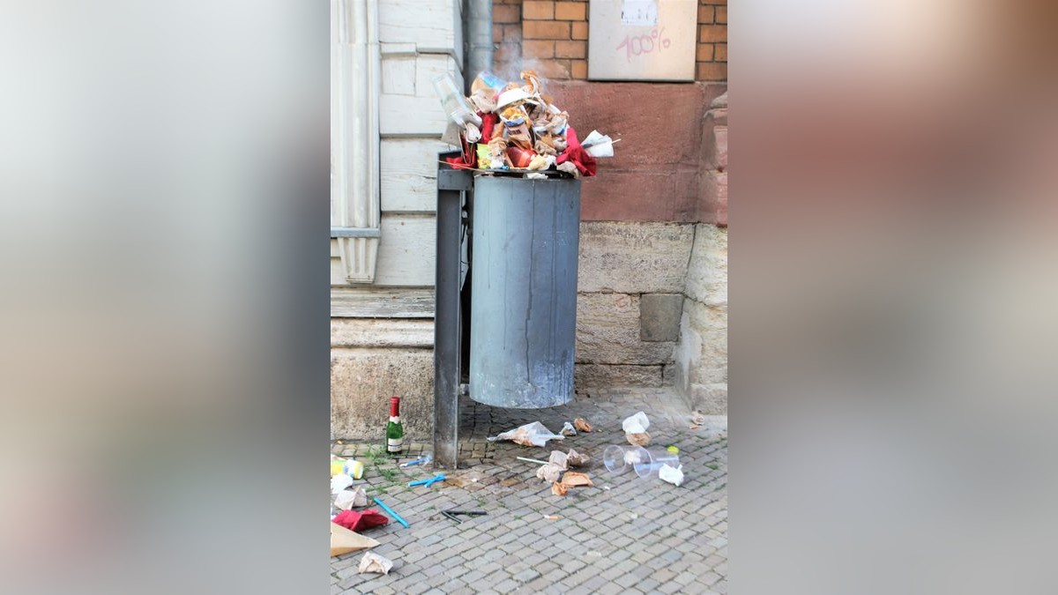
proximity winner the overflowing trash bin vs the crumpled paper bag near (x=528, y=435): The overflowing trash bin.
the pile of garbage near (x=517, y=130) length: 2.0 ft.
real length of the overflowing trash bin: 3.7 ft.
the overflowing trash bin width across: 1.5 ft.
bigger one among the gray metal trash can and the crumpled paper bag near (x=528, y=435): The gray metal trash can.
the gray metal trash can - width: 1.2 ft.
